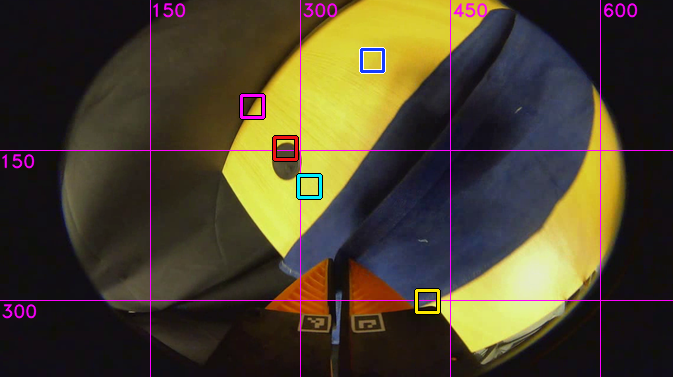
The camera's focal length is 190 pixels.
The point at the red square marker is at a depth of twenty-three centimetres.
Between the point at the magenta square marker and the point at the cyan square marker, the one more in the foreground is the point at the cyan square marker.
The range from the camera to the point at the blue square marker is seventeen centimetres.
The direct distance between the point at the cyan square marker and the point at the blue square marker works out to nineteen centimetres.
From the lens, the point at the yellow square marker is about seventeen centimetres away.
